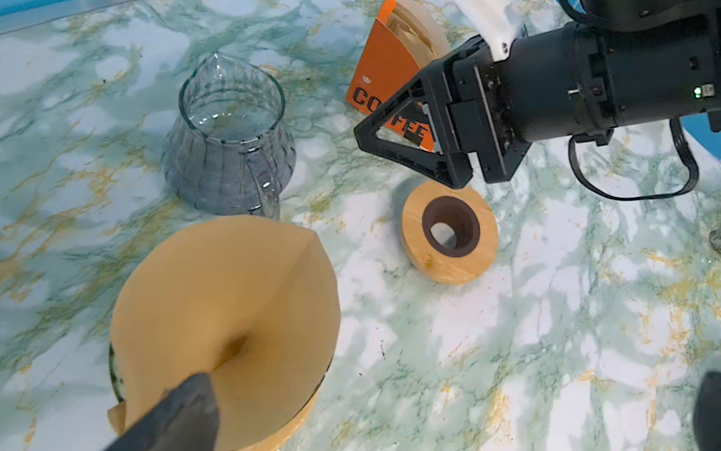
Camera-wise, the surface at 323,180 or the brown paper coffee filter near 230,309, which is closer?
The brown paper coffee filter near 230,309
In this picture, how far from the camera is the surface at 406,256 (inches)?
19.2 inches
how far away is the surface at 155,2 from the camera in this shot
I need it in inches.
21.4 inches
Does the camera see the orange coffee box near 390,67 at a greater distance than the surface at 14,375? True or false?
True
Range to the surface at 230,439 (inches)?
9.4 inches
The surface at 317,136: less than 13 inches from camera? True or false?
False
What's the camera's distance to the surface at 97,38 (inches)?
20.2 inches
